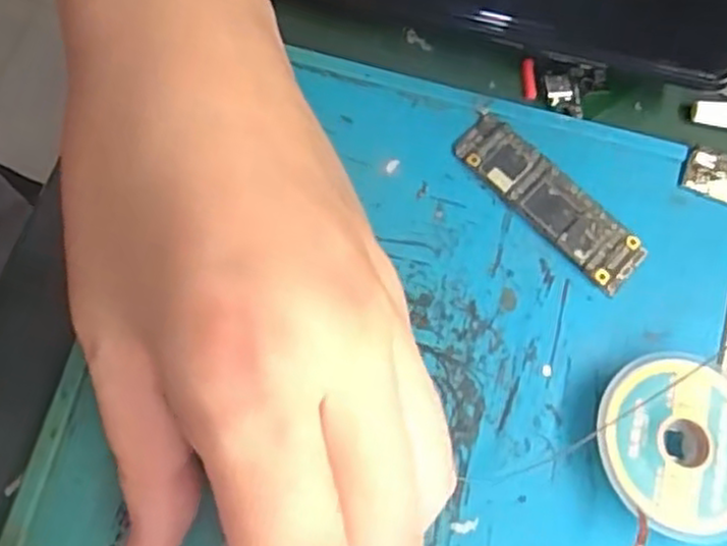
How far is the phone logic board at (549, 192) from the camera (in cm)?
22.3
